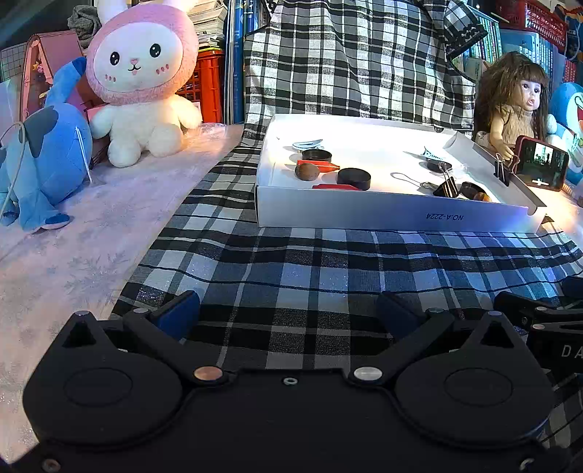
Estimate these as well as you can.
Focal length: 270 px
<question>Estimate depth: the point at <211, 217>.</question>
<answer>approximately 21.4 centimetres</answer>
<question>Estimate depth: the point at <206, 76>.</question>
<answer>approximately 38.3 centimetres</answer>
<question>Estimate depth: the point at <231, 100>.</question>
<answer>approximately 43.0 centimetres</answer>
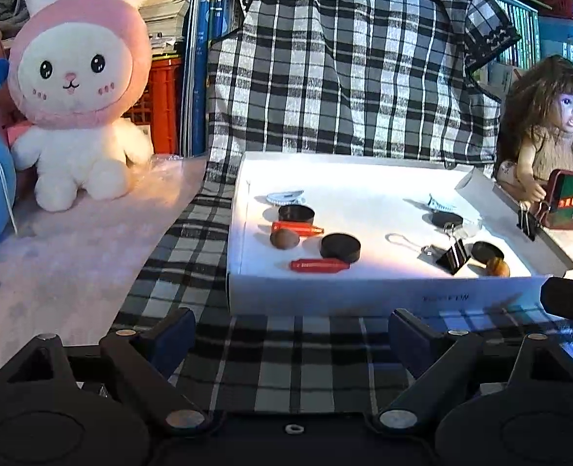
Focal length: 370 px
<question>Estimate depth: the point at <68, 168>.</question>
<answer>approximately 34.8 centimetres</answer>
<question>Estimate depth: the point at <300, 220>.</question>
<answer>approximately 33.3 centimetres</answer>
<question>Estimate depth: the point at <401, 92>.</question>
<answer>approximately 43.1 centimetres</answer>
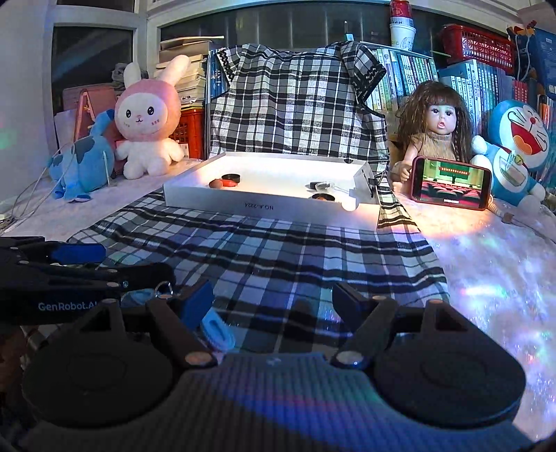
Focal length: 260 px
<question>Estimate depth: the point at <70, 316>.</question>
<answer>approximately 9.7 centimetres</answer>
<question>Estimate depth: the point at <283, 137>.</question>
<answer>approximately 52.7 centimetres</answer>
<question>Estimate depth: the point at <289, 197>.</question>
<answer>approximately 30.8 centimetres</answer>
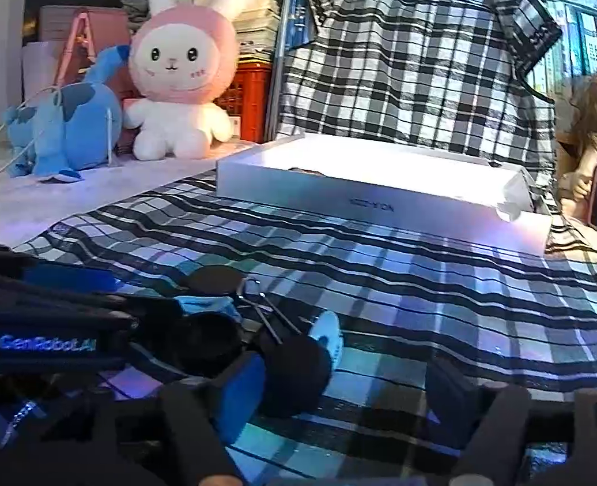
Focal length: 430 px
<question>Estimate depth: the point at <367, 86>.</question>
<answer>approximately 56.5 centimetres</answer>
<question>Estimate depth: the point at <573, 97>.</question>
<answer>approximately 54.6 centimetres</answer>
<question>Estimate depth: the point at <147, 284>.</question>
<answer>approximately 24.7 centimetres</answer>
